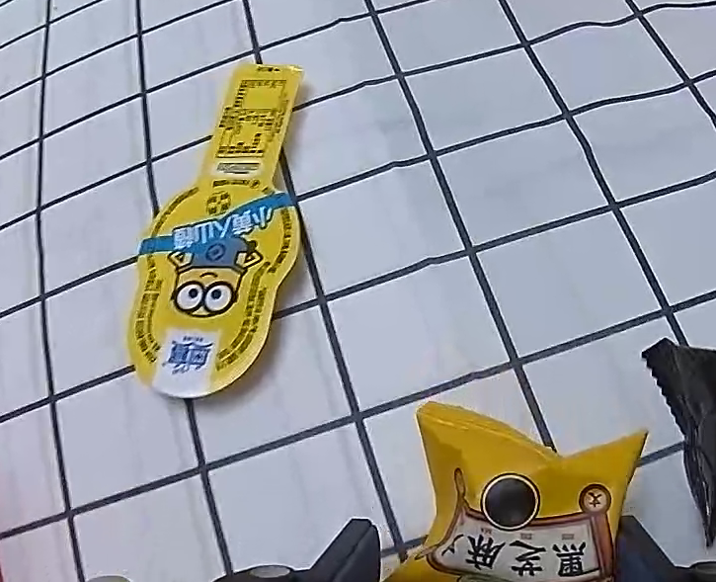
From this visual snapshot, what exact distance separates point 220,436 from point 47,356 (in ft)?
0.23

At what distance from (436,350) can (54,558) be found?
0.13m

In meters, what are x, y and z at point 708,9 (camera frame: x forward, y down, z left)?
(0.245, -0.111, -0.128)

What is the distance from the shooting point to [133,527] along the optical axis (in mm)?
197

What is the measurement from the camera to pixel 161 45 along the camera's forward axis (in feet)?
0.93

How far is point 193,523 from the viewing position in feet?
0.64

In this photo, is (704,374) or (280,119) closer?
(704,374)

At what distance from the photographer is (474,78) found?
9.65 inches

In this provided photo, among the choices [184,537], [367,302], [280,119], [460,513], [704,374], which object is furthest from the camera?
[280,119]

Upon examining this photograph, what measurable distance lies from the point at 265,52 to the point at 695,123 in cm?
15.7

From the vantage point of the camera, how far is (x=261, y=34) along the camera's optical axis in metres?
0.28

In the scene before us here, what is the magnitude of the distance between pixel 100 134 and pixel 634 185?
19.3 cm

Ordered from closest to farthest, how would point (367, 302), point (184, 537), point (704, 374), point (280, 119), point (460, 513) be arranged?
point (460, 513) → point (704, 374) → point (184, 537) → point (367, 302) → point (280, 119)

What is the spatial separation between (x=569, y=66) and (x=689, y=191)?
63mm

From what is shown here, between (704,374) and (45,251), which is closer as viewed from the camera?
(704,374)

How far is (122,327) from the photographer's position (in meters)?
0.23

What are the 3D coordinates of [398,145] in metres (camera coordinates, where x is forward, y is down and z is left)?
(0.237, -0.047, -0.012)

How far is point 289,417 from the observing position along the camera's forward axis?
20.3 centimetres

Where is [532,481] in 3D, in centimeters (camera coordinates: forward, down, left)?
(13.1, 3.5, -3.2)

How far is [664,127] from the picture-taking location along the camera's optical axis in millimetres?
223

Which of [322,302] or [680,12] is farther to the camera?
[680,12]

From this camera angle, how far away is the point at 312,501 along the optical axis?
7.54 inches

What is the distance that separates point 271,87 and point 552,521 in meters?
0.17
